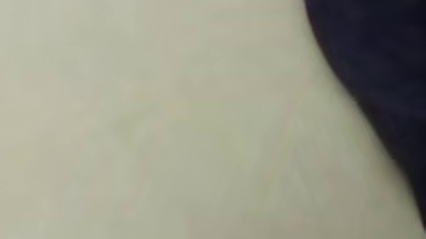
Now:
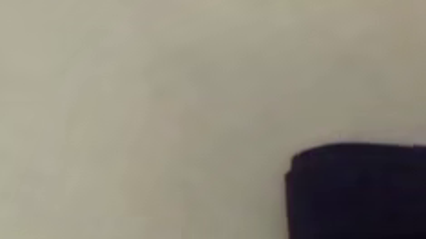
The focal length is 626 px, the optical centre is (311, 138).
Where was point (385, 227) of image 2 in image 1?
out of view
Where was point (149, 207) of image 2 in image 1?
out of view
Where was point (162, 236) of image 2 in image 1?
out of view
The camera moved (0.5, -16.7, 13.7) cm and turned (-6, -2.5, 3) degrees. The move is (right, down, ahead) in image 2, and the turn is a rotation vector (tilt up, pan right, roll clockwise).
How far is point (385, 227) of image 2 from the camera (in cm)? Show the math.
In image 1: out of view, so can't triangulate
Depth ≈ 17.8 cm
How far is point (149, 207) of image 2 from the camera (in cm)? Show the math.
In image 1: out of view, so can't triangulate
Depth ≈ 19.8 cm
